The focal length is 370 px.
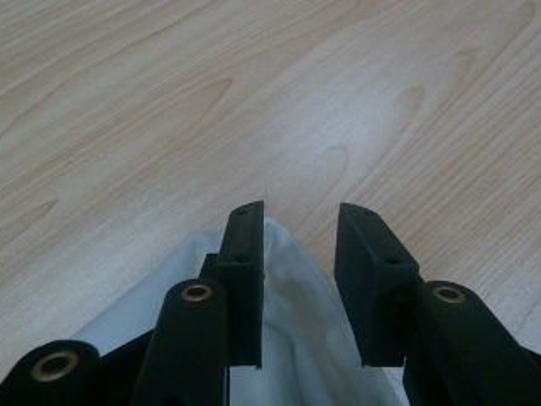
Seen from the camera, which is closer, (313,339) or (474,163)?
(313,339)

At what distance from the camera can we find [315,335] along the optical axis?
0.12 metres

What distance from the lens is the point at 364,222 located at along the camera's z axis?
8.9 cm

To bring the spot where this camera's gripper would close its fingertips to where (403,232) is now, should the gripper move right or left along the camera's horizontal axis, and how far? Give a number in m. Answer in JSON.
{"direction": "right", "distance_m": 0.046}

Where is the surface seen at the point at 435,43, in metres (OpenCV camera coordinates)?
(0.083, -0.081, 0.185)

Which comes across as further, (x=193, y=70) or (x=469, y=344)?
(x=193, y=70)

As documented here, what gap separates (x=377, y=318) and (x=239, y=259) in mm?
30

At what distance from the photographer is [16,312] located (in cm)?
14.3

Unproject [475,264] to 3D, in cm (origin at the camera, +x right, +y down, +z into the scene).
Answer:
(8.1, 2.4, 14.6)

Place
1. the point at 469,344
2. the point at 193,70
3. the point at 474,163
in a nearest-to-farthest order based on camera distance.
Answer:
the point at 469,344
the point at 474,163
the point at 193,70

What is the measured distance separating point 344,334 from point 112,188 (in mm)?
114

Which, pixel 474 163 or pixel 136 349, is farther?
pixel 474 163

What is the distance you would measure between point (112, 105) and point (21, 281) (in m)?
0.09

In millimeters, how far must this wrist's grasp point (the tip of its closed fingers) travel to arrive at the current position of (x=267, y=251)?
32

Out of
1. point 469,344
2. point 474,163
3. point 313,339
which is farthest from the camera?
point 474,163

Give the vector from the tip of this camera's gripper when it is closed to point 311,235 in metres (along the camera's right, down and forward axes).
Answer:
(0.008, 0.007, 0.038)

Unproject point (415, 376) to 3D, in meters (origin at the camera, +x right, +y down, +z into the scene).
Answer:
(0.026, 0.032, 0.067)

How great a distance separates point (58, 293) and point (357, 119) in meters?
0.15

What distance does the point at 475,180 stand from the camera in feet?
0.52

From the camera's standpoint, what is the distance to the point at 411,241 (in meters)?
0.15

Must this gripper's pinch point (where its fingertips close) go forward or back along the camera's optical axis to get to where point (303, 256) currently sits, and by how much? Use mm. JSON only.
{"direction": "forward", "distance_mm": 26}

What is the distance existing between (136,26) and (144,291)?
142 millimetres

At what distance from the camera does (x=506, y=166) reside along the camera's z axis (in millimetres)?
161

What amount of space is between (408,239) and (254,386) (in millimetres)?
83

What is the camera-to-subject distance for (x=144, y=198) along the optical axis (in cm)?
15.9

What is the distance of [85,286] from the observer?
0.15 metres

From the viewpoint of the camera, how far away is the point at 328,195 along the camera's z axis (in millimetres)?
158
